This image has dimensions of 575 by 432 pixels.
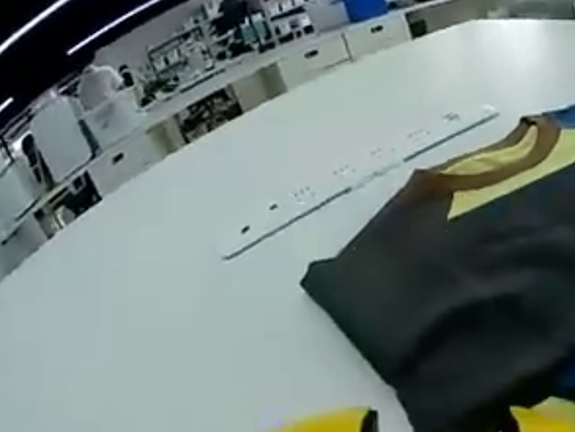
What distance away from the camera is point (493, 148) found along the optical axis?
295mm

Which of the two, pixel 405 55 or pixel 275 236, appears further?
pixel 405 55

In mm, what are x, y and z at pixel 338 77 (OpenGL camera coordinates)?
(90, 278, -804)

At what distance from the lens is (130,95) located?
2127 mm

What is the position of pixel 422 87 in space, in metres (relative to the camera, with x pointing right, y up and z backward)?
(0.175, 0.177, -0.524)

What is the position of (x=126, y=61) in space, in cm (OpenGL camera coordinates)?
(-284.5, 244.6, -620.5)

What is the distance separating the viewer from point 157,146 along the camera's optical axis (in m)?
2.196

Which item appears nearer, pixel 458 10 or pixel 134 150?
pixel 134 150

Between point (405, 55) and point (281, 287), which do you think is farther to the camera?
point (405, 55)

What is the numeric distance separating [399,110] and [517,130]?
18.5 centimetres

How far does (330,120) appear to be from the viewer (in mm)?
556

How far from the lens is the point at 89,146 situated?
2092mm

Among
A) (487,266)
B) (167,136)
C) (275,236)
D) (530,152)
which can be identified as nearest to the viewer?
(487,266)

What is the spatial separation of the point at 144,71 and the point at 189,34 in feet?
2.957

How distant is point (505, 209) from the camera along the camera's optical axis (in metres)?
0.221

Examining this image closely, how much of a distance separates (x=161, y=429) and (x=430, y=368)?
6.30 inches

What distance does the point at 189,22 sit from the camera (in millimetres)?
6203

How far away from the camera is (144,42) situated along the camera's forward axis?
244.06 inches

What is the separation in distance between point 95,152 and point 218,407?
2.257m

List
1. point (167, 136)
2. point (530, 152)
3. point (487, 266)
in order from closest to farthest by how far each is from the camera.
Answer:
point (487, 266) → point (530, 152) → point (167, 136)

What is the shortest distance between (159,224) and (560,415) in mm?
481

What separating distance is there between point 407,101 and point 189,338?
38.2 cm

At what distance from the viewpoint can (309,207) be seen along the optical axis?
0.349m
